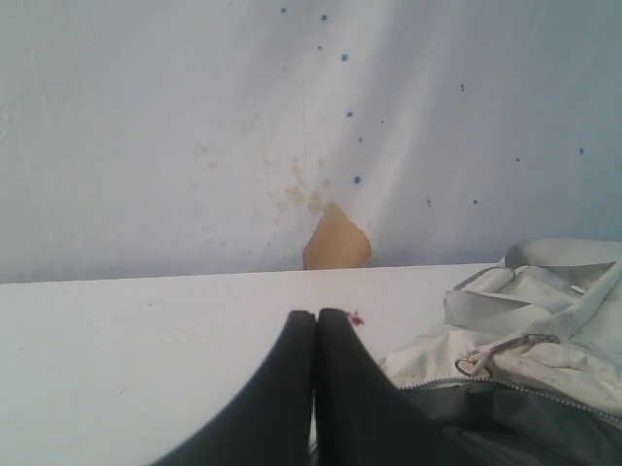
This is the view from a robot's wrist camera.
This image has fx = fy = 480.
**how much farther is the point at (61, 31) compared to the point at (610, 283)
[metres]**
0.237

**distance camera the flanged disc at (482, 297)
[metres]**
no flanged disc in view

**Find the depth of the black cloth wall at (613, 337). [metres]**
no black cloth wall in this image

**Can you see the bag?**
yes

